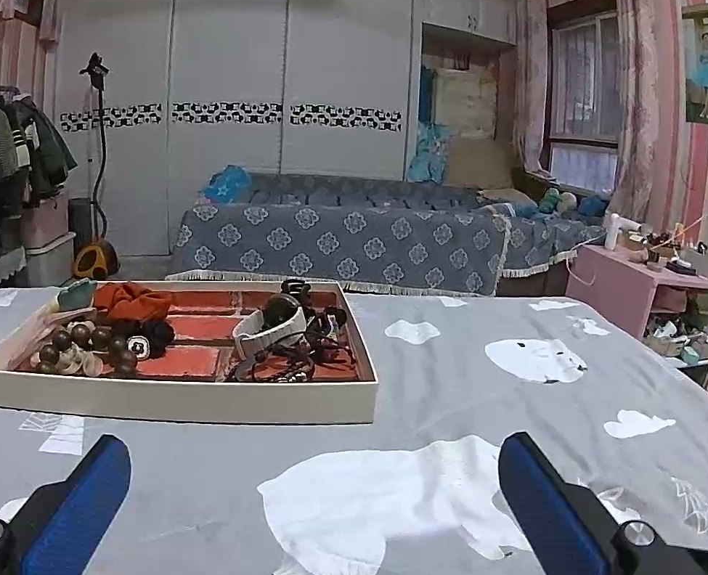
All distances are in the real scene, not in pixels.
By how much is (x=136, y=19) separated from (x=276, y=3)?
1.152 meters

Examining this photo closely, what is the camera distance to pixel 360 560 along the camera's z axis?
200mm

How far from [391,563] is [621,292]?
1760 millimetres

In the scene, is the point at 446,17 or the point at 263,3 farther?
the point at 446,17

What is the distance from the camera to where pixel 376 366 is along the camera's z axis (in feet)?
1.347

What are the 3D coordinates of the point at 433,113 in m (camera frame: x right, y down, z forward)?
(0.708, -1.509, 3.666)

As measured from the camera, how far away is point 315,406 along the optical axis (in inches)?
12.32

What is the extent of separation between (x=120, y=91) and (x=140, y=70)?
243 millimetres

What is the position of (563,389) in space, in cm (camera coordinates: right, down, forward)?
(19.5, 9.1, 37.6)

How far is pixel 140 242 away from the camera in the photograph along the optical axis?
342.3 cm

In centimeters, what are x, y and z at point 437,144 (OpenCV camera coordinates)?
(72.6, -121.7, 366.5)

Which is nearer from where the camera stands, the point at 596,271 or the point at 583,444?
the point at 583,444

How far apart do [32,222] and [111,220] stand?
3.368 feet

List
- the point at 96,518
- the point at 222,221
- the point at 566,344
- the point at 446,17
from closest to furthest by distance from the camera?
the point at 96,518, the point at 566,344, the point at 222,221, the point at 446,17

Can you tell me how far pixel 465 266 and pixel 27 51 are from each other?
3447mm

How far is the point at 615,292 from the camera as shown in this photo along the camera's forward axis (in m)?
1.626

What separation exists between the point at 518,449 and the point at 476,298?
52.5cm

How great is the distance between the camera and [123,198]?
329.3cm

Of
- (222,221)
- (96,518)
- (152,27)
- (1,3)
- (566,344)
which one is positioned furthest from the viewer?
(152,27)

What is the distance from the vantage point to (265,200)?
110.30 inches

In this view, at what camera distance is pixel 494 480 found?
0.258 metres

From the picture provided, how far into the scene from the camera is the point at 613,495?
0.787 ft

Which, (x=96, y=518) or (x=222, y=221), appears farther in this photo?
(x=222, y=221)
